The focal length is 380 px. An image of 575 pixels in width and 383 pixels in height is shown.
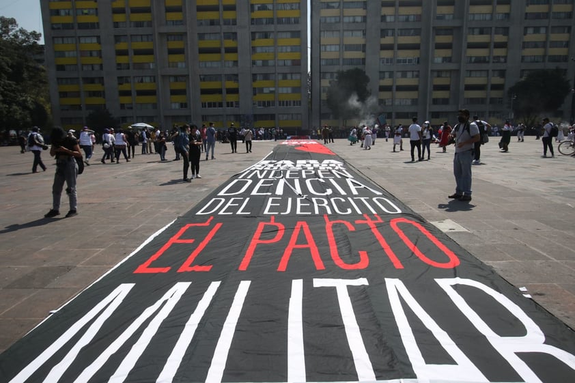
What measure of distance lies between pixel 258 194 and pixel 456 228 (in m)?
4.27

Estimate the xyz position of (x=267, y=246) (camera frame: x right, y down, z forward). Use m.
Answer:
(-0.26, 0.70, 4.86)

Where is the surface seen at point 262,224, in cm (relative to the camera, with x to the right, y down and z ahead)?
(-39, 51, 595)

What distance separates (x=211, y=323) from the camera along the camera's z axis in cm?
299

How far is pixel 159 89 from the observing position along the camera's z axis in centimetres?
6256

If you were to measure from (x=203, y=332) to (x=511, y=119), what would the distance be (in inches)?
2764

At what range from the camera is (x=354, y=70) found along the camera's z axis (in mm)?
60750

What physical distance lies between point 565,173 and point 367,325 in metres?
11.6

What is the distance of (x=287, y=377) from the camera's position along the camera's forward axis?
93.0 inches

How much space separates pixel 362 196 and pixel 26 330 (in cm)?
628

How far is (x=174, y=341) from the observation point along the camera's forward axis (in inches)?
109

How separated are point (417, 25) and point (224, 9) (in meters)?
31.9

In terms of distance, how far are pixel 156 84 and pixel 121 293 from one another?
65.7 meters

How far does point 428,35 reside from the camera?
206ft

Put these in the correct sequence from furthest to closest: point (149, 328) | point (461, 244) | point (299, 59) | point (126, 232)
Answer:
point (299, 59), point (126, 232), point (461, 244), point (149, 328)

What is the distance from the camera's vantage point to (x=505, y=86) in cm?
6366

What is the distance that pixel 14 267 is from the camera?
4418mm

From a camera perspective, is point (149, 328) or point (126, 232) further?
point (126, 232)

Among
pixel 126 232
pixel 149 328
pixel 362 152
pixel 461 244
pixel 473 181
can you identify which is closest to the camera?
pixel 149 328

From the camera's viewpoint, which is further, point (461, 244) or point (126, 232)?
point (126, 232)

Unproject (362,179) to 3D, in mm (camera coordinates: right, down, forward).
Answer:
(2096, -345, 10703)

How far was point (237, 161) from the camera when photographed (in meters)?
17.1

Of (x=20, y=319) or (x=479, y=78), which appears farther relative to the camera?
(x=479, y=78)
